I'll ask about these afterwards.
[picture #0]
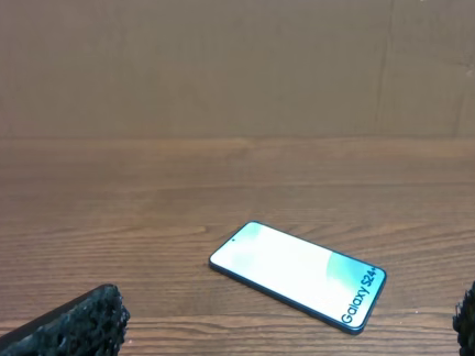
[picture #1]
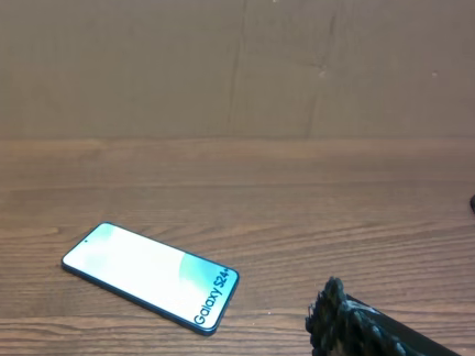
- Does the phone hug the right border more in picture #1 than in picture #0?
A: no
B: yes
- A
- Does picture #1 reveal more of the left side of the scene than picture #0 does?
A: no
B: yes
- A
